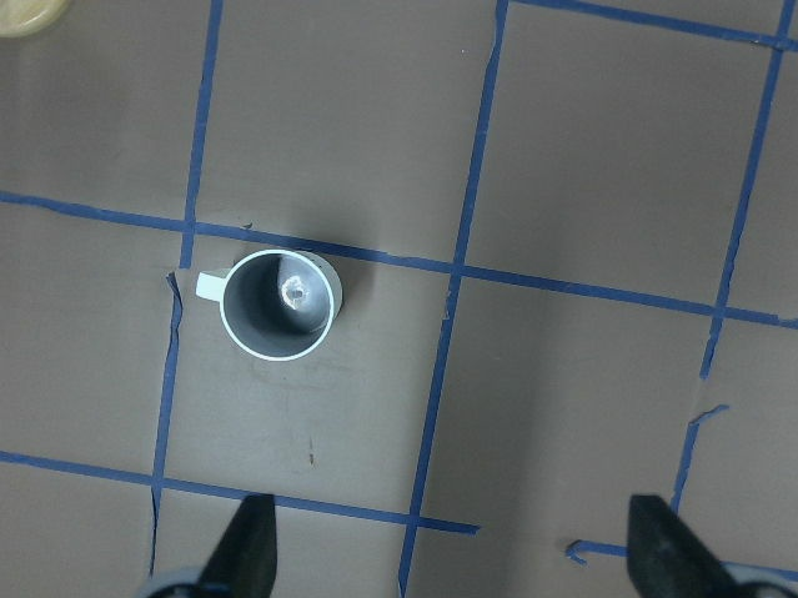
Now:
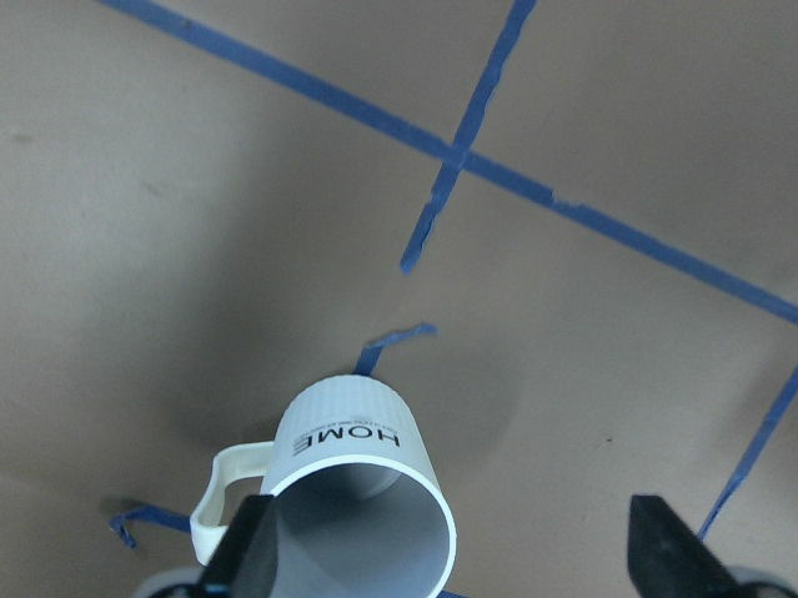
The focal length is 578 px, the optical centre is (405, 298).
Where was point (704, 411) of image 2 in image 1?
out of view
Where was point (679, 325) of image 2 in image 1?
out of view
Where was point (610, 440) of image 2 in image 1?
out of view
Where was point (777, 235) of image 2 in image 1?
out of view
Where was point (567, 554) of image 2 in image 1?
out of view
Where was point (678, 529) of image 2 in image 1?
on the gripper
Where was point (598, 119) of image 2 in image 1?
out of view
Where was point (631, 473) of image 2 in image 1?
out of view
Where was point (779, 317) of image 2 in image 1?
out of view
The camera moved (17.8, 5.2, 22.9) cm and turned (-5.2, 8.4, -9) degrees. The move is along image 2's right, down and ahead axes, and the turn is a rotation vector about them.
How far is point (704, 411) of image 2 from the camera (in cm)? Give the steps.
Same point in image 1: out of view, so can't triangulate
Depth by eye: about 37.8 cm
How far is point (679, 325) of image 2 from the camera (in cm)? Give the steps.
Same point in image 1: out of view, so can't triangulate
Depth by eye: about 36.2 cm
